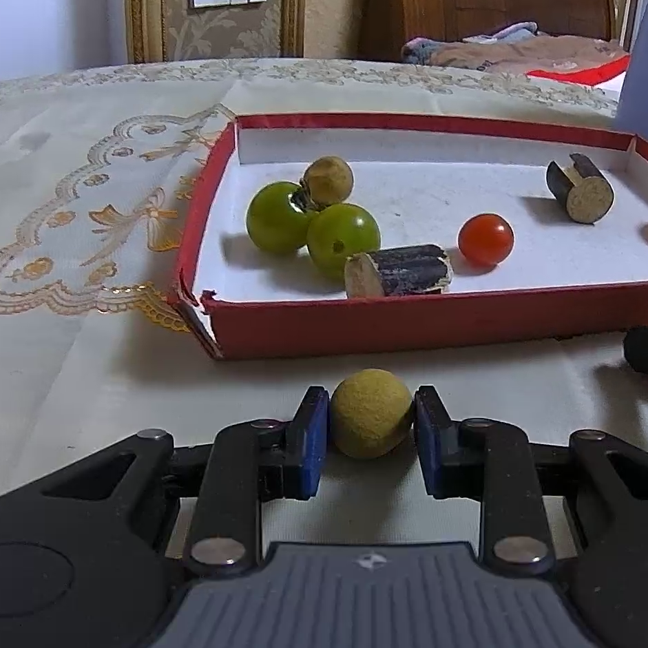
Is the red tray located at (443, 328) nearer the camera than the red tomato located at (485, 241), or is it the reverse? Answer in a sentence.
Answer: Of the red tray located at (443, 328) and the red tomato located at (485, 241), nearest the camera position is the red tray.
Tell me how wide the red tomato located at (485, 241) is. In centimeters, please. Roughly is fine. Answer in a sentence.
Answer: In reality, the red tomato located at (485, 241) is 3 centimeters wide.
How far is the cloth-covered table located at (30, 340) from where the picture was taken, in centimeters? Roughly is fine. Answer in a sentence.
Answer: The range from the camera to the cloth-covered table located at (30, 340) is 19 centimeters.
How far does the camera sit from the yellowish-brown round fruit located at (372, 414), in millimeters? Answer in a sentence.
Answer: In this image, the depth of the yellowish-brown round fruit located at (372, 414) is roughly 140 millimeters.
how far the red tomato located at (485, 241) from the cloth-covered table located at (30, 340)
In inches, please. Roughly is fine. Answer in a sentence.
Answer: The cloth-covered table located at (30, 340) lies at a distance from the red tomato located at (485, 241) of about 8 inches.
